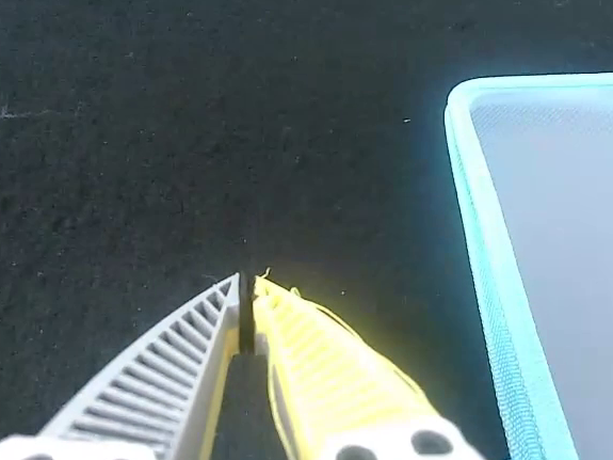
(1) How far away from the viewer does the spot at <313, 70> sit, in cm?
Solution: Approximately 31.2 cm.
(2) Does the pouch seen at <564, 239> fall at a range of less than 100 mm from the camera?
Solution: no
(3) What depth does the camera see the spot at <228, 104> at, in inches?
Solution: It's 11.6 in away.
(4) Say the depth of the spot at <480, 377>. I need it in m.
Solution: Around 0.194 m.
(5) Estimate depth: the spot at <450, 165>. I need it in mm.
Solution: 259 mm, roughly.
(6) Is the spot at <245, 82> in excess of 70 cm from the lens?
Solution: no
